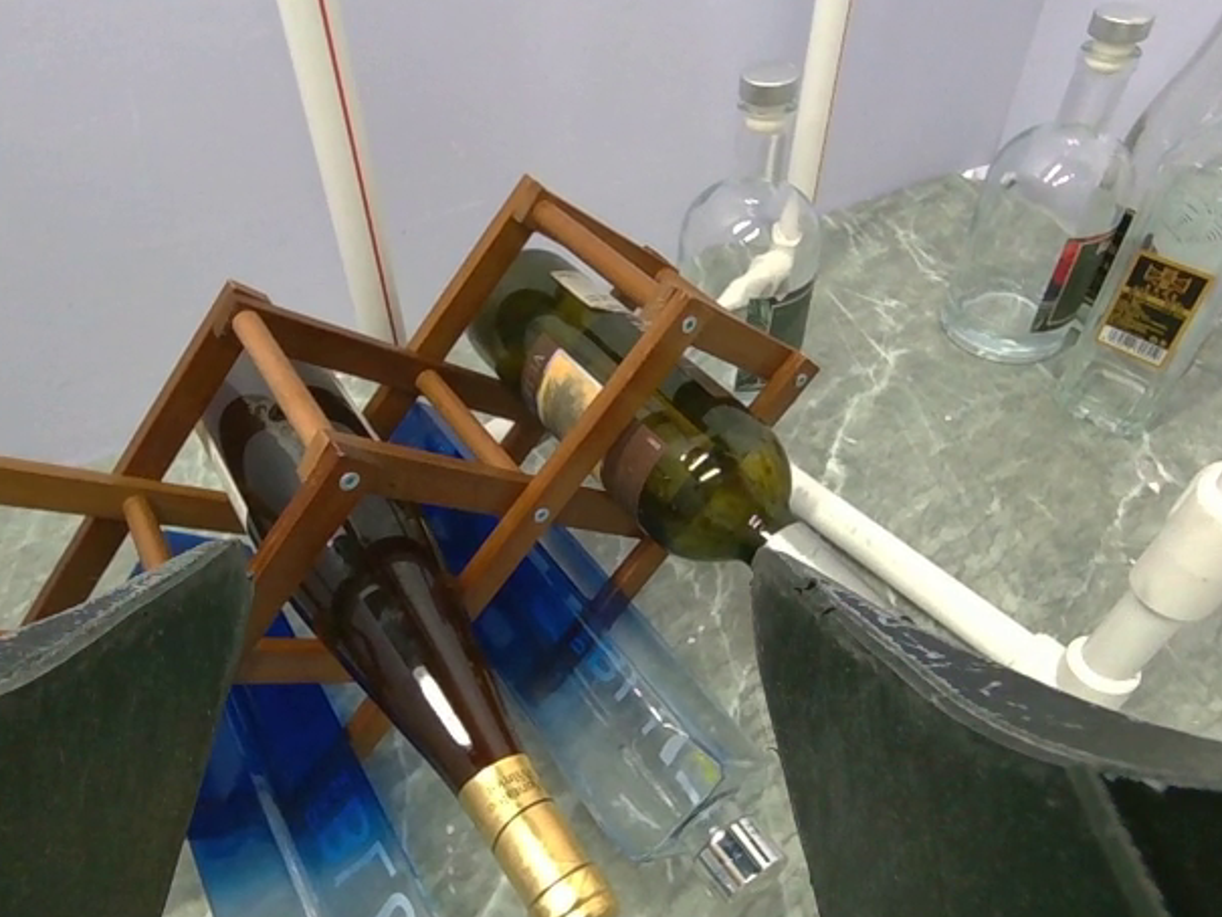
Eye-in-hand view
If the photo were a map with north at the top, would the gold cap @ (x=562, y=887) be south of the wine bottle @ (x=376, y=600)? Yes.
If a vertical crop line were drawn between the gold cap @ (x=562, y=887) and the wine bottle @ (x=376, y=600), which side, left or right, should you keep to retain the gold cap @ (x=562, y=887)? Right.
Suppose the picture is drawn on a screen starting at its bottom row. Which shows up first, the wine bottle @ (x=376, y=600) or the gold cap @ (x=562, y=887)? The gold cap.
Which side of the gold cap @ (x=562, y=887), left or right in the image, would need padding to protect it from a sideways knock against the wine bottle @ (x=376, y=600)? Left.
